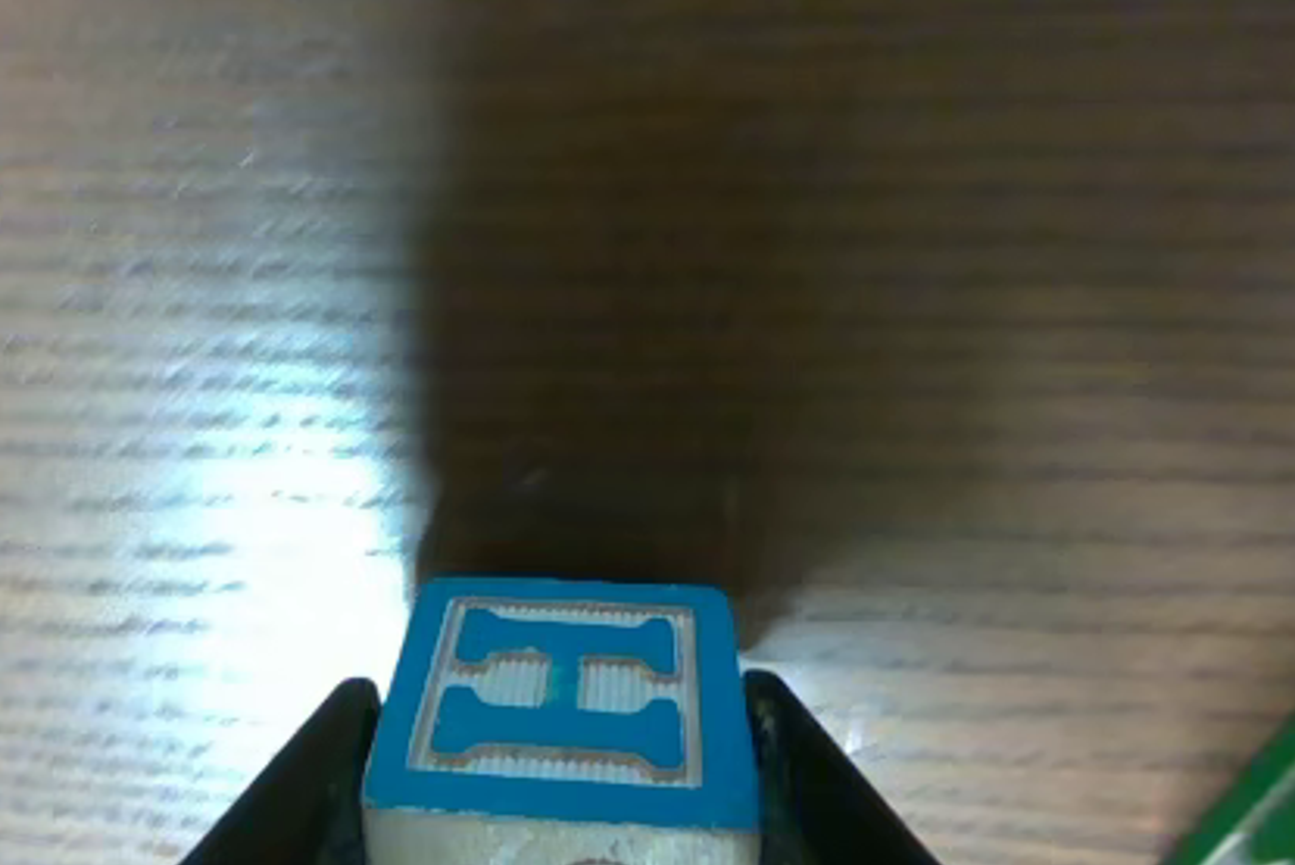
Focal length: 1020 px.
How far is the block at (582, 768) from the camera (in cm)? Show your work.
Real size ≈ 2.9 cm
Edge pixels: (369, 768), (753, 768)
Size in the image = 753 - 369 = 384 px
Distance = focal length × real size / size in the image = 1020 × 2.9 / 384 = 7.7 cm
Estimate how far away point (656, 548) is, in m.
0.102
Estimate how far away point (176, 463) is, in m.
0.103
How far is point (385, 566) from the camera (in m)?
0.105
